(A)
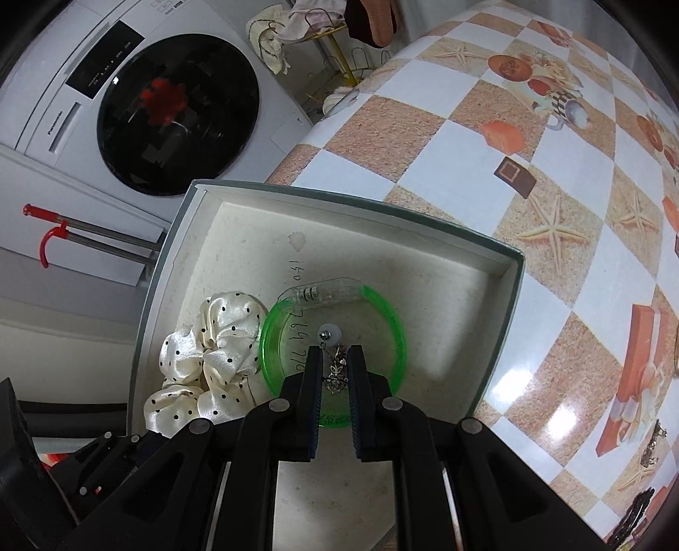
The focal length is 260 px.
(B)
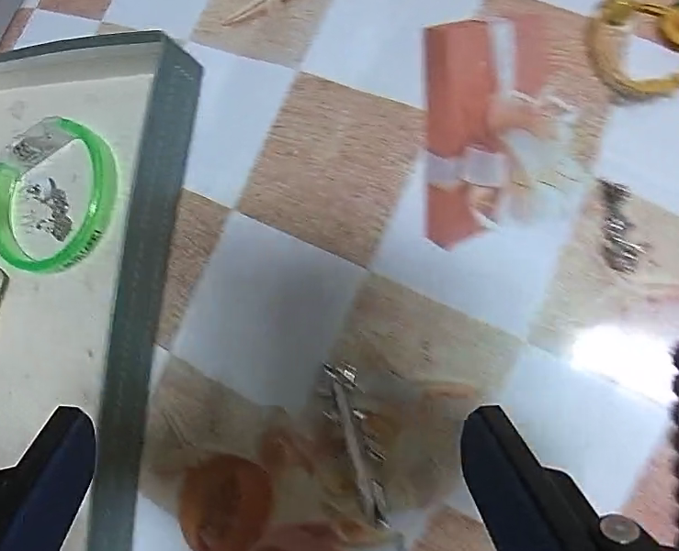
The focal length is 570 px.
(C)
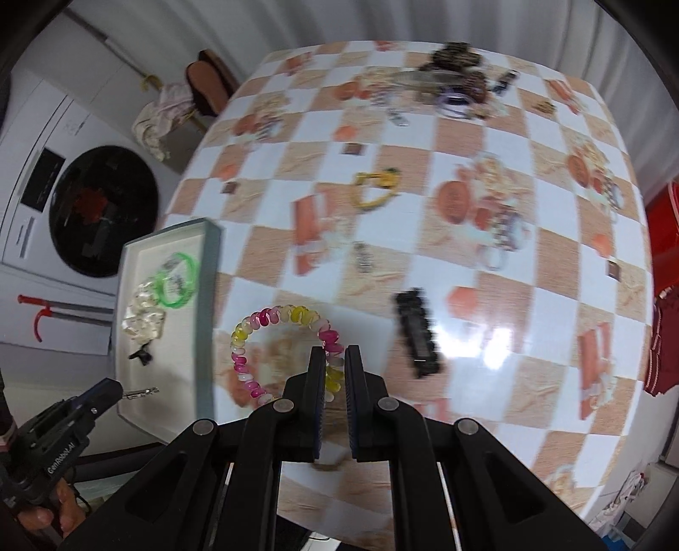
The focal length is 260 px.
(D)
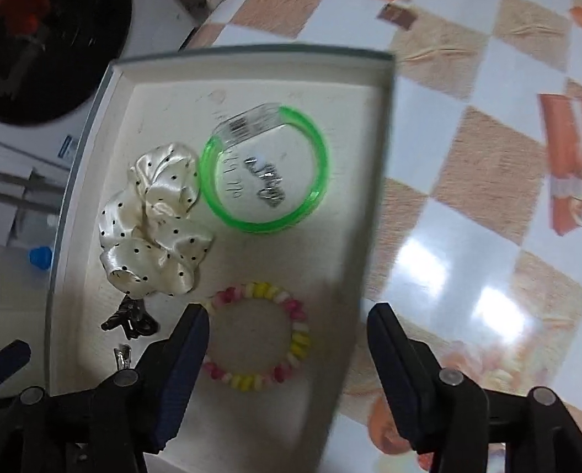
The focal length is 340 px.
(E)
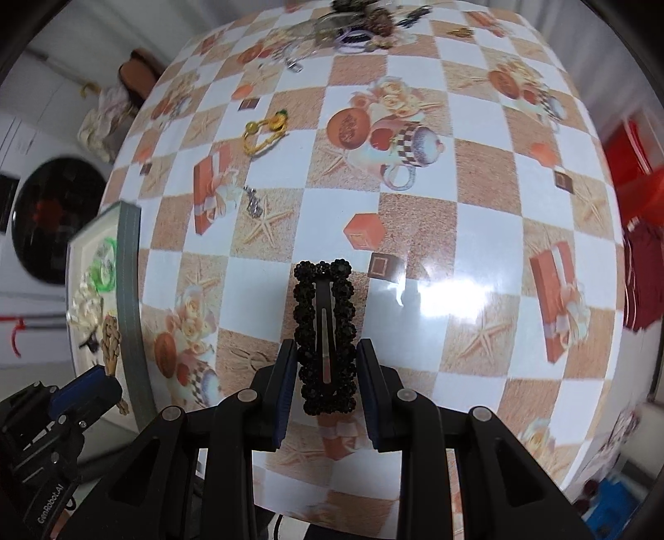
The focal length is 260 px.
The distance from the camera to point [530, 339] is 15.3 cm.
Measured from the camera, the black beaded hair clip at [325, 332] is 11.7 cm away.
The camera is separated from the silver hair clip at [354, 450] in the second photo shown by 20.7 cm.
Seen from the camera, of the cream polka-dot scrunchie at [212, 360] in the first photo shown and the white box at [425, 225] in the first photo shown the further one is the cream polka-dot scrunchie.
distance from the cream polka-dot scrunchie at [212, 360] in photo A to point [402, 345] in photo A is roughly 10.0 cm
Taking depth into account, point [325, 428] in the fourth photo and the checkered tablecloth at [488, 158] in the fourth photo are 18.4 cm apart.
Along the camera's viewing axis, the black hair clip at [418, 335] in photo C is 21.8 cm out.
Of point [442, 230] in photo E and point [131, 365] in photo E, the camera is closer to point [442, 230] in photo E.
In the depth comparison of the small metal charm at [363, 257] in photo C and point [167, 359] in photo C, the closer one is the small metal charm at [363, 257] in photo C.
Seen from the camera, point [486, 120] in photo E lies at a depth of 17.3 cm.
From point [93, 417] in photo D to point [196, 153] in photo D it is 18.2 cm.
